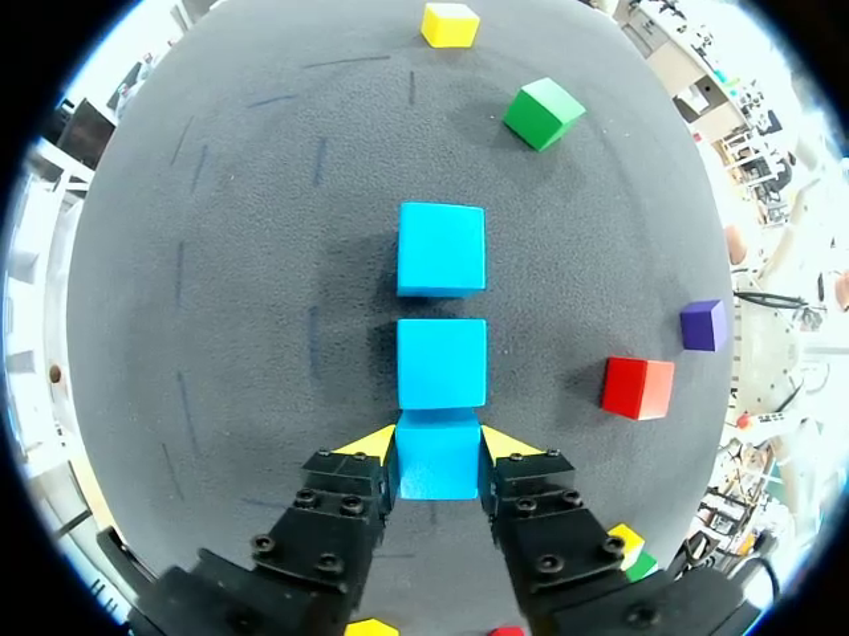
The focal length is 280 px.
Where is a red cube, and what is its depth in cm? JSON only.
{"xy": [638, 384], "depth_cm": 10.9}
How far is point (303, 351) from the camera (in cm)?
11.1
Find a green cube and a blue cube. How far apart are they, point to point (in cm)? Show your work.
Green cube: at (544, 111), depth ≈ 10.3 cm
Blue cube: at (441, 235), depth ≈ 9.1 cm
Gap across the image ≈ 9.3 cm
Depth gap = 10.3 − 9.1 = 1.2 cm
Total distance = √(gap across the image² + depth gap²) = √(9.3² + 1.2²) = 9.4 cm
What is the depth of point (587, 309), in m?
0.132
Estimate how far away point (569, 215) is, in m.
0.132
